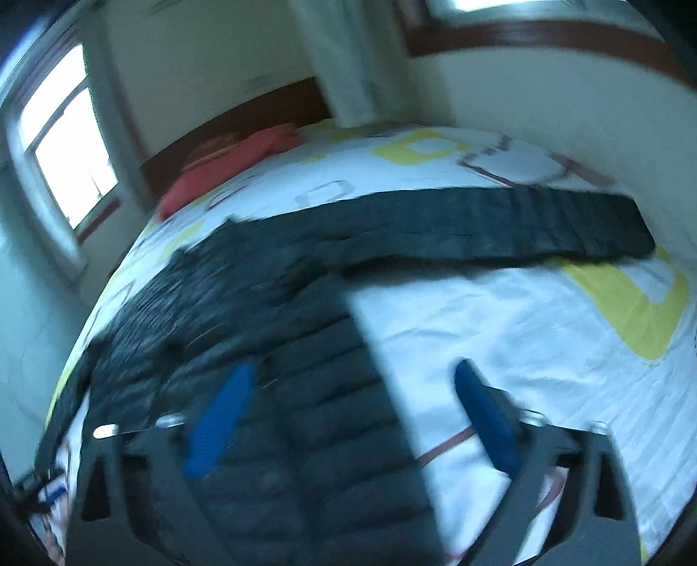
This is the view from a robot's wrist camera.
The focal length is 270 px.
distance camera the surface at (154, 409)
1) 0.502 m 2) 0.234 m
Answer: 2
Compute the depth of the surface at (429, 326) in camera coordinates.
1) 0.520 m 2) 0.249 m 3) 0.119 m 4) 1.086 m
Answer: 2
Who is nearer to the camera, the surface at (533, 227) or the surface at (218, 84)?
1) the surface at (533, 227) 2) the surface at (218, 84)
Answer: 1
